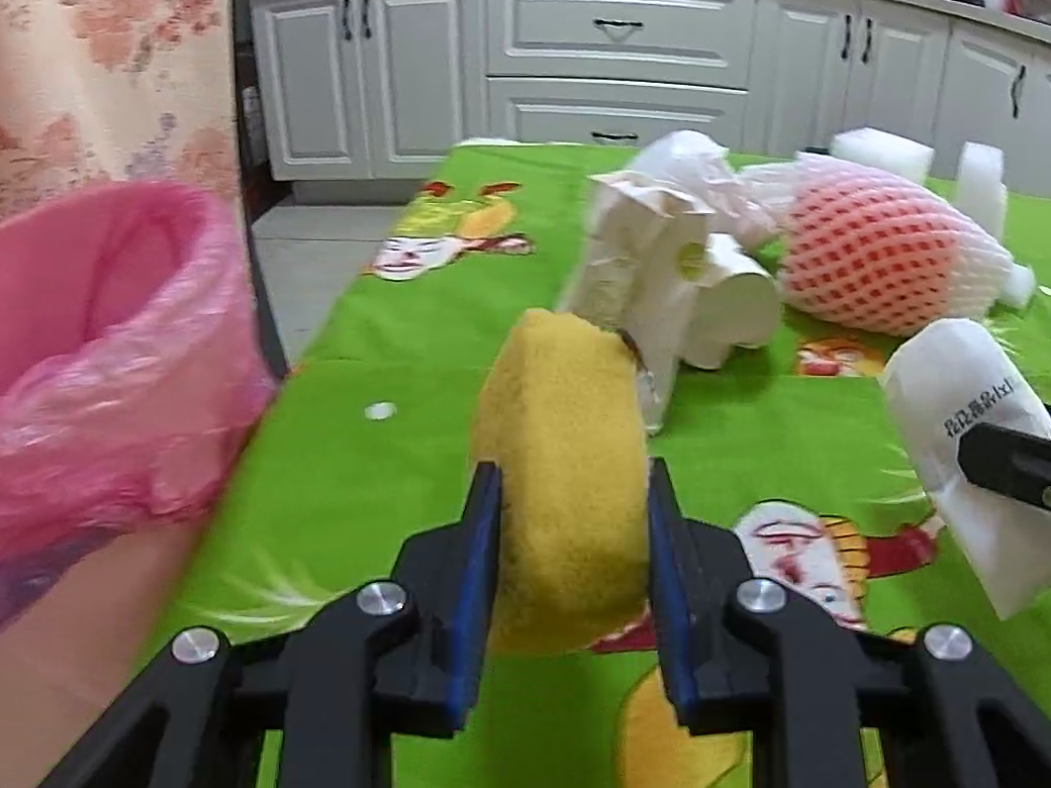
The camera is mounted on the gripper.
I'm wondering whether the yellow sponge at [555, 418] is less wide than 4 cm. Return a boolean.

true

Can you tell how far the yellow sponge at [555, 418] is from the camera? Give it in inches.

4.4 in.

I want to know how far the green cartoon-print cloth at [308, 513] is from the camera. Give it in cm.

Estimated at 20.1 cm.

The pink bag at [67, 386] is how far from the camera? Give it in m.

Roughly 0.132 m from the viewpoint.

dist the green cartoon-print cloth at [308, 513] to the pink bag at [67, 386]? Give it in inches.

That's roughly 3.8 in.

